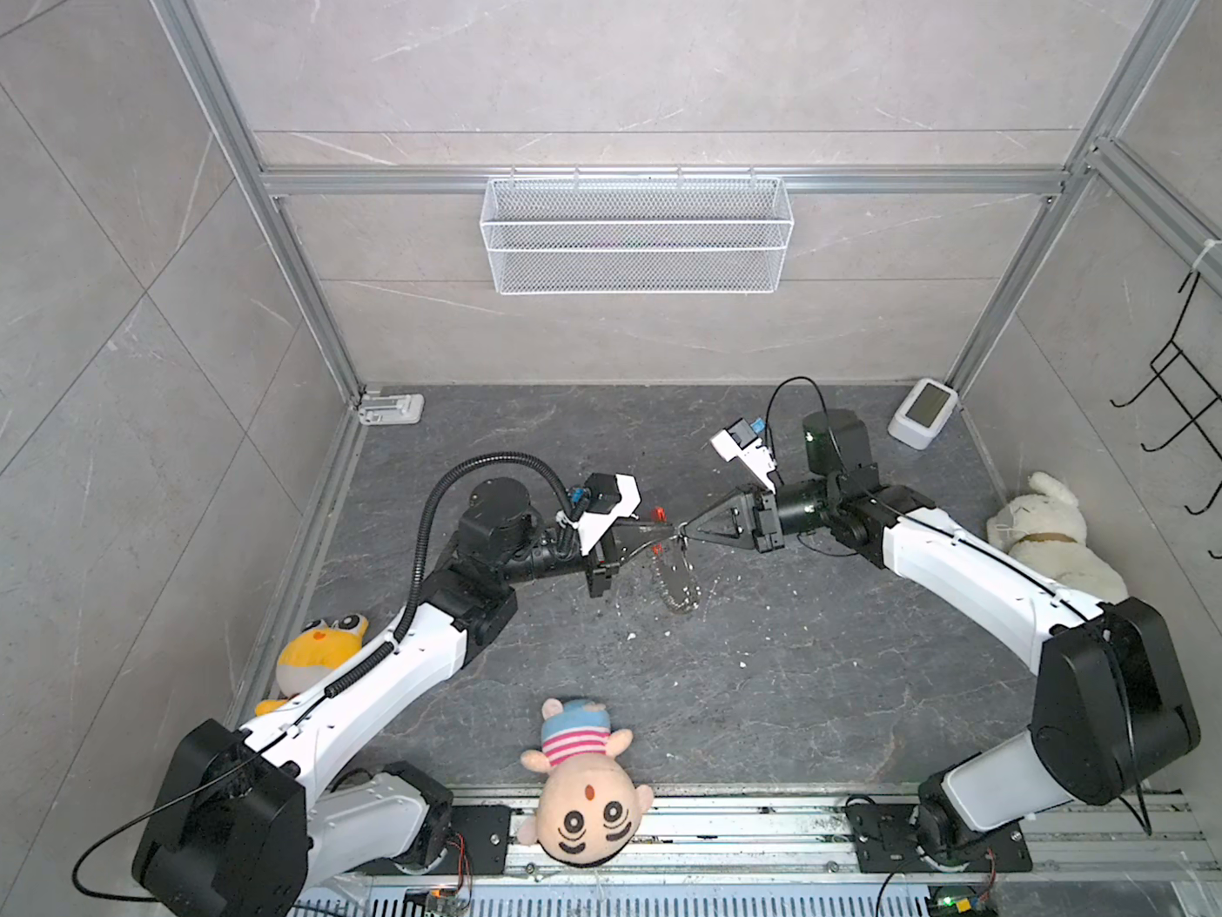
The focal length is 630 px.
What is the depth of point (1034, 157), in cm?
93.7
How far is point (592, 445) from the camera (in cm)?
114.5
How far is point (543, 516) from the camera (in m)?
0.61
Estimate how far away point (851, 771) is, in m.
0.80
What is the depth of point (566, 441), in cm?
115.2
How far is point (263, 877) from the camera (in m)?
0.41
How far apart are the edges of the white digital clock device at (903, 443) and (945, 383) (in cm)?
16.0
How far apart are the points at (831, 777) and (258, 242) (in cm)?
111.7
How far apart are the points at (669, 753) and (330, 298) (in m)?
0.93
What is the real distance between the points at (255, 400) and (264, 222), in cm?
27.1
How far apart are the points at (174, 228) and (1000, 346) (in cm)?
131.6
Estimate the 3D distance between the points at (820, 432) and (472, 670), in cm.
57.2
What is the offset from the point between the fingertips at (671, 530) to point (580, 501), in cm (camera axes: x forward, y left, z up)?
-11.5, 9.2, 4.4
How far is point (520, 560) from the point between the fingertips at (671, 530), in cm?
17.2
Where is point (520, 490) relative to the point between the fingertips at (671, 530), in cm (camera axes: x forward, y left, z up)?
-9.3, 15.2, 5.2
